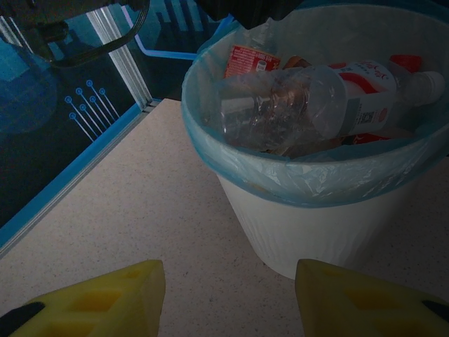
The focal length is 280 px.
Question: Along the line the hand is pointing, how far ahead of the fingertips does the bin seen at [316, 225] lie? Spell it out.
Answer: Fourteen centimetres

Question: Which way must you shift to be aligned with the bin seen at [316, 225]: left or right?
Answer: Right

